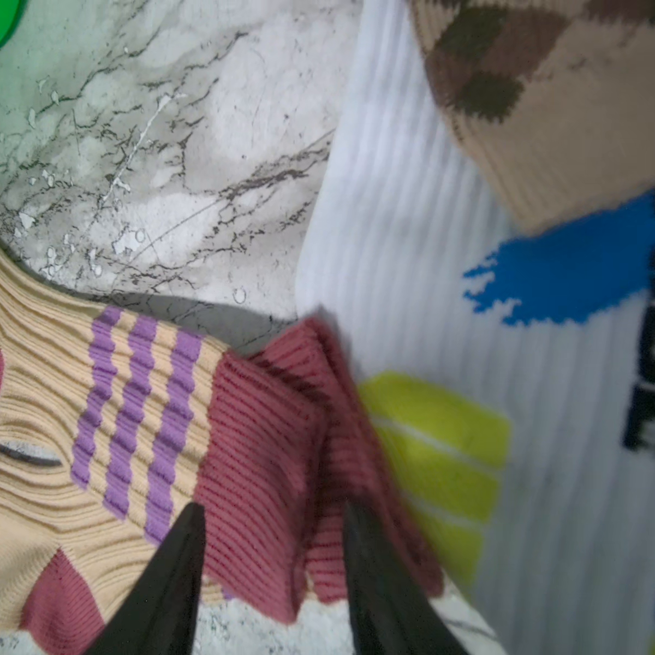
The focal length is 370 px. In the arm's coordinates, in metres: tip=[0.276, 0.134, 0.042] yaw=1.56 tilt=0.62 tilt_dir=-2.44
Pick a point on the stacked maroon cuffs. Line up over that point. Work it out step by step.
Stacked maroon cuffs: pixel (262, 470)
Going straight down, the gripper lands at: (294, 503)
Offset right in the picture ≈ -0.012 m
Offset up in the picture ≈ 0.006 m
Picture right, in the arm's axes = (cos(yaw), sin(yaw)) = (cos(1.56), sin(1.56)) = (0.011, 1.000)
Picture up, in the arm's axes = (-sin(yaw), cos(yaw)) = (-1.000, 0.011)
Move = offset right * picture right + offset up * picture up = -0.012 * (0.011, 1.000) + 0.006 * (-1.000, 0.011) = (-0.006, -0.012) m
New position = tip + move = (0.276, 0.134) + (-0.006, -0.012) = (0.270, 0.122) m
Distance to move = sqrt((-0.006)^2 + (-0.012)^2) = 0.013 m
Lined up before the move (within 0.02 m)? 0.013 < 0.02, so yes
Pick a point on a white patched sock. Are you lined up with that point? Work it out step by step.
White patched sock: pixel (613, 369)
Going straight down, the gripper lands at: (294, 503)
Offset right in the picture ≈ 0.072 m
Offset up in the picture ≈ 0.042 m
Picture right, in the arm's axes = (cos(yaw), sin(yaw)) = (cos(1.56), sin(1.56)) = (0.011, 1.000)
Picture up, in the arm's axes = (-sin(yaw), cos(yaw)) = (-1.000, 0.011)
Move = offset right * picture right + offset up * picture up = 0.072 * (0.011, 1.000) + 0.042 * (-1.000, 0.011) = (-0.041, 0.072) m
New position = tip + move = (0.276, 0.134) + (-0.041, 0.072) = (0.235, 0.206) m
Distance to move = sqrt((-0.041)^2 + 0.072^2) = 0.083 m
Lined up (within 0.02 m)? 0.083 >= 0.02, so no
